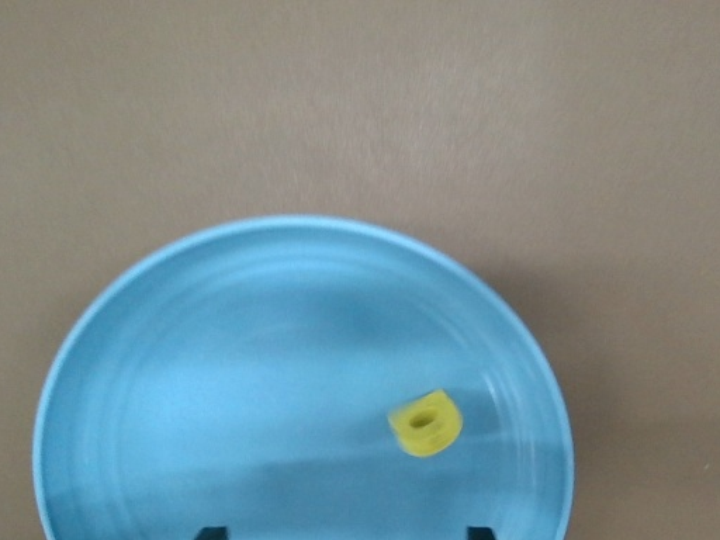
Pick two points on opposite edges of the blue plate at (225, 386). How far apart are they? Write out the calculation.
Physical size ≈ 19.2 cm
Edge pixels: (35, 445), (571, 445)
Apparent size = 571 - 35 = 536 px
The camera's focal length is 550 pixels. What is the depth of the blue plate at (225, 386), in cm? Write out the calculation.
Depth = focal length · physical size / apparent size = 550 · 19.2 / 536 = 19.7 cm
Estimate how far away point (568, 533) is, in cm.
23.5
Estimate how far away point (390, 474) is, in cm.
22.1
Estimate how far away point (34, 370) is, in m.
0.213
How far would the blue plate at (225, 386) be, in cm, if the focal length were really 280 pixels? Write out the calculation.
Depth = focal length · physical size / apparent size = 280 · 19.2 / 536 = 10.0 cm
